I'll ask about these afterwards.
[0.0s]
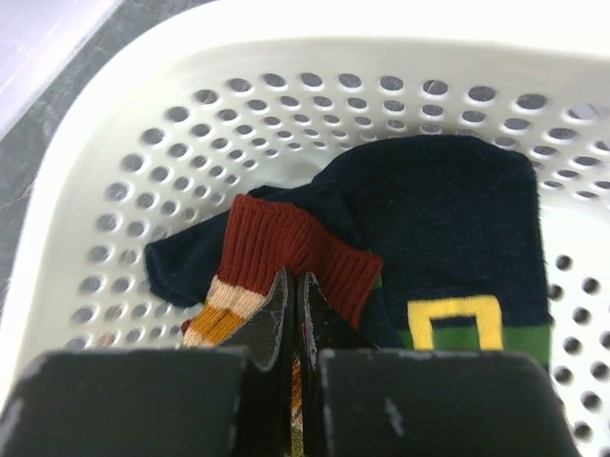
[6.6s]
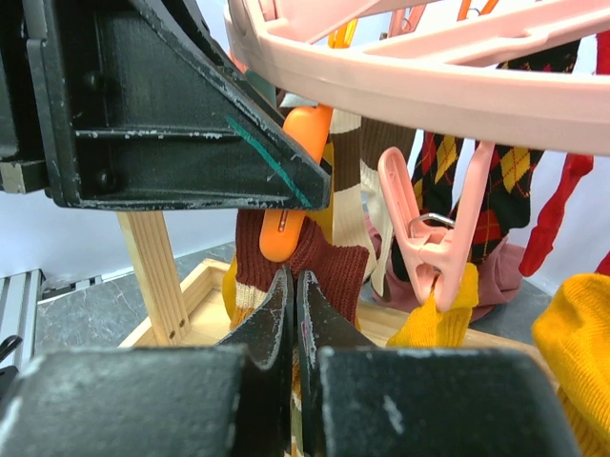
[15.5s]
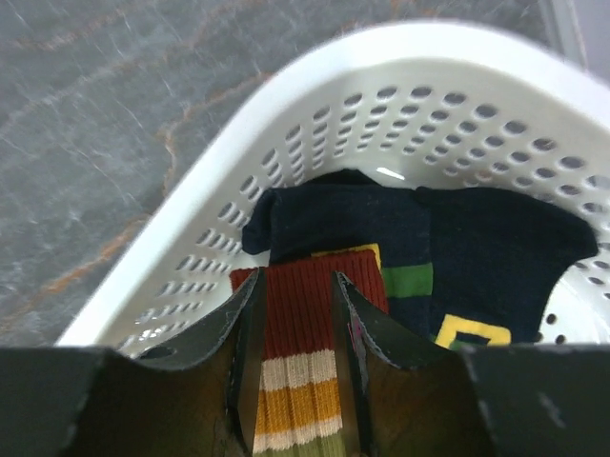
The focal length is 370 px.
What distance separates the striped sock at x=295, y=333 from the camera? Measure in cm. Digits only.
15.6

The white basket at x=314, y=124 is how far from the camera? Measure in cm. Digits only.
13.0

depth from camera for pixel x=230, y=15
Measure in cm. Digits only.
19.7

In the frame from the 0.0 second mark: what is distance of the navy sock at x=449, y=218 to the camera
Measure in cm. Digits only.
14.4

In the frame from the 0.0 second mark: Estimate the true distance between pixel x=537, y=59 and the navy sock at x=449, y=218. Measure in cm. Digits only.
7.1

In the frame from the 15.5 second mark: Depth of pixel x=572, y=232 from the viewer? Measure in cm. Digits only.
15.6

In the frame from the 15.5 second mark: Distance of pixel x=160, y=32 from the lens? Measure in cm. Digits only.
19.6

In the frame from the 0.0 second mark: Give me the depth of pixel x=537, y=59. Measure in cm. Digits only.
8.2

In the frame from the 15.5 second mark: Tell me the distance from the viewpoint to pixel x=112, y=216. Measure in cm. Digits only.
19.6

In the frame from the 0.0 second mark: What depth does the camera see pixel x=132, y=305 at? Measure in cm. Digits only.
15.1

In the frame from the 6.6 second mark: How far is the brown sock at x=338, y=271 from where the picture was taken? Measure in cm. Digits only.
15.9

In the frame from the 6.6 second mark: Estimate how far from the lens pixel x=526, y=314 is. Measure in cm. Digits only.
54.2

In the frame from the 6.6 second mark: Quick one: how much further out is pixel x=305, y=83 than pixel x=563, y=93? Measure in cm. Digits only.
4.1

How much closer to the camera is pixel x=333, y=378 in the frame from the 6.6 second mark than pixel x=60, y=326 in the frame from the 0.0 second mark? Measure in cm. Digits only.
9.2

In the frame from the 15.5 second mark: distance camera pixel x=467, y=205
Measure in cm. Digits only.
16.5

